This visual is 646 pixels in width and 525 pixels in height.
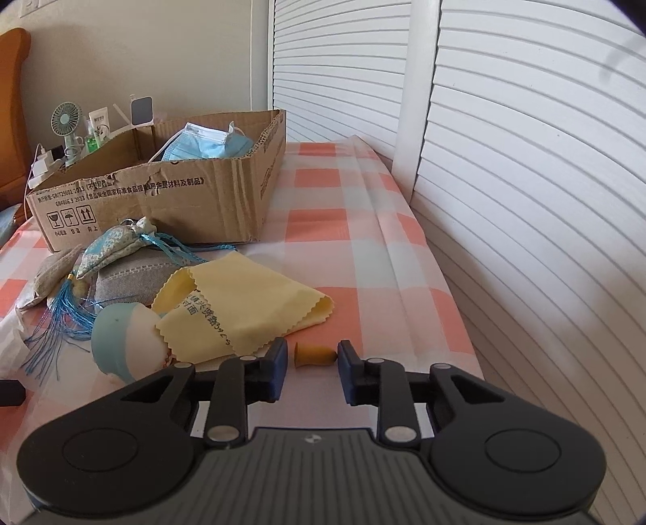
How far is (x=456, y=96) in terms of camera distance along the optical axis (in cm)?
26.6

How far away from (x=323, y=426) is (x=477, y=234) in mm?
278

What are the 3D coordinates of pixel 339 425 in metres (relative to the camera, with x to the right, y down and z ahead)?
(0.013, 0.074, 0.138)

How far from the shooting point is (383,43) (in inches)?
14.74

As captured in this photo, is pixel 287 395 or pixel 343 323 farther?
pixel 343 323

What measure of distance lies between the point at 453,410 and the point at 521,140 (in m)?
0.276

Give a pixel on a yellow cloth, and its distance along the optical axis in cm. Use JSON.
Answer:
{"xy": [246, 303], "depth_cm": 17.5}

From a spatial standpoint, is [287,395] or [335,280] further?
[335,280]

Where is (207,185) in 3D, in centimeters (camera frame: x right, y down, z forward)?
(-7.9, -6.9, 21.0)

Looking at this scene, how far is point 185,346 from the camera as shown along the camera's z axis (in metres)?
0.150

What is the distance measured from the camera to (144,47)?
2.156 feet

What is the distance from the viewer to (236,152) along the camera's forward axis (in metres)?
0.339

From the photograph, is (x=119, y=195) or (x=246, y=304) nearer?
(x=246, y=304)

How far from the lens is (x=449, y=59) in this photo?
0.250m

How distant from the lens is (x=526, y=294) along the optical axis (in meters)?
0.257

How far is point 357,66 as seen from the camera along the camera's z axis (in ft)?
1.510

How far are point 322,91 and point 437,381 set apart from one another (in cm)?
70.3

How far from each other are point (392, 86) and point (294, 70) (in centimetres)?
45.1
